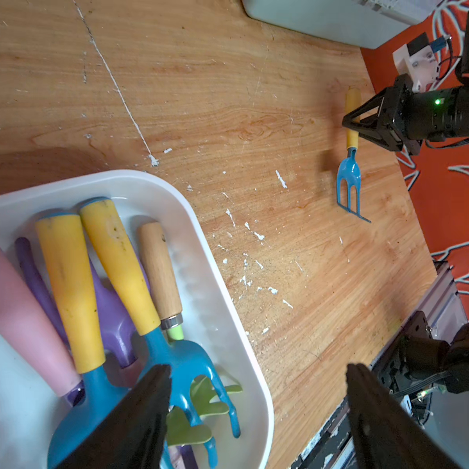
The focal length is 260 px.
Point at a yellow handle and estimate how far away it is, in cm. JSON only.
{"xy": [59, 230], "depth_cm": 17.4}
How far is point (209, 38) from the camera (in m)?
0.347
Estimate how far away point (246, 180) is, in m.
0.336
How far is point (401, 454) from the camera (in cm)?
6.0
